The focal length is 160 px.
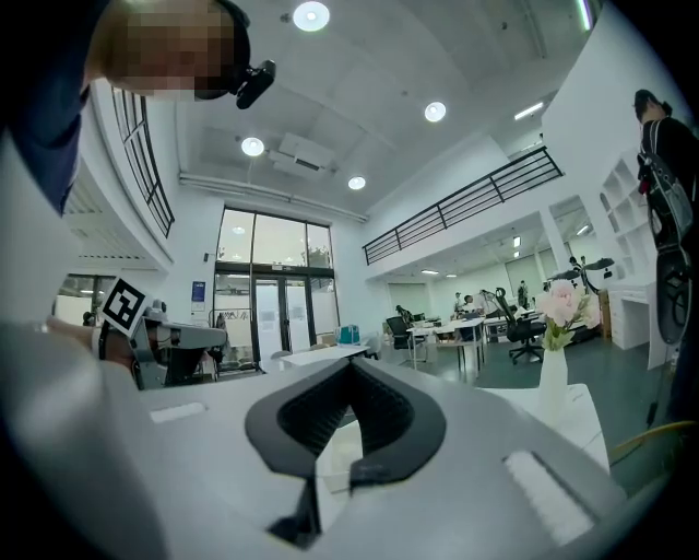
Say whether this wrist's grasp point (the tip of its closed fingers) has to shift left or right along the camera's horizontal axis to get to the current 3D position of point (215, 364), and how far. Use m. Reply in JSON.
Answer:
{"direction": "left", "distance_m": 2.936}

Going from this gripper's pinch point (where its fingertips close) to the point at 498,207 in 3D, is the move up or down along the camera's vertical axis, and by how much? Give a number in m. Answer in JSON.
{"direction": "up", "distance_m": 1.462}

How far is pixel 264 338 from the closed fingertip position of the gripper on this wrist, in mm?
4399

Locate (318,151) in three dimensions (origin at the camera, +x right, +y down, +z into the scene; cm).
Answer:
(-84.5, -305.4, 340.4)

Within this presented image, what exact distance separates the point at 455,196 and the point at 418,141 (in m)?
2.087

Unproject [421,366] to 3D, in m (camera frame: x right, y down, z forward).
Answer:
(1.215, 1.612, 2.604)

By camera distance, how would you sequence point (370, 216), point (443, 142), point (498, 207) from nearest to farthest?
point (498, 207)
point (443, 142)
point (370, 216)

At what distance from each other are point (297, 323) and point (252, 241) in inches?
100.20

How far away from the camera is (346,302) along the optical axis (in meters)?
5.063

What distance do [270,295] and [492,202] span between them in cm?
571.2

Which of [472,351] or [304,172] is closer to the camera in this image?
[472,351]

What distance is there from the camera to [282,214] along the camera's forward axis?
466.4 cm

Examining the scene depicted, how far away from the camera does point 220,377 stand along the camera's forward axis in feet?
8.615

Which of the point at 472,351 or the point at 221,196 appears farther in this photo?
the point at 221,196

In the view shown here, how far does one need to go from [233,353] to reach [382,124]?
22.130 feet

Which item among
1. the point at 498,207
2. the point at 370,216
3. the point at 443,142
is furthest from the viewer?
the point at 370,216

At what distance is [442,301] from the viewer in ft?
21.109

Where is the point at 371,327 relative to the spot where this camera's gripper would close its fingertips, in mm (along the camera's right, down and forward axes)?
(637, 1643, 5221)

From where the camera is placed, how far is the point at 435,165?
379.4 centimetres

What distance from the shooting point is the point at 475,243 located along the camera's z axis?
10.870 feet

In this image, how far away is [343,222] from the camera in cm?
580.1

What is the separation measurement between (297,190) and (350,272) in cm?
312.2

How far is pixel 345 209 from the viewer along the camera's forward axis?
5571 millimetres

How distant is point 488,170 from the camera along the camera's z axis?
269.7 cm

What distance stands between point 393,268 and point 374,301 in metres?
1.496

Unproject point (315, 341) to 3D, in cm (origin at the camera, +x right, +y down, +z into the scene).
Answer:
(-104.6, 179.5, 430.2)
